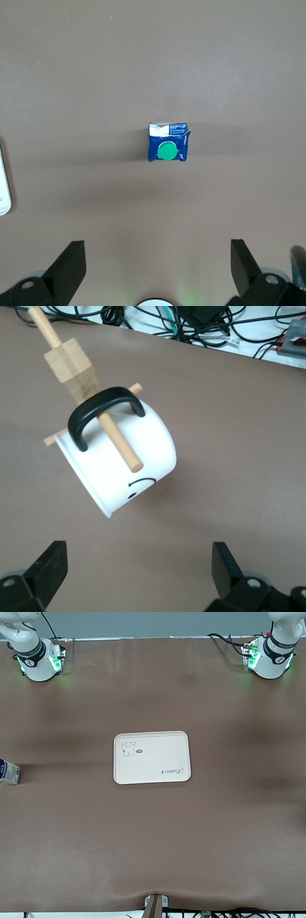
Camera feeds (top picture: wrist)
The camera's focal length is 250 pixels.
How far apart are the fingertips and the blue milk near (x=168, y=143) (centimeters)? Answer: Around 26.7 centimetres, I'd say.
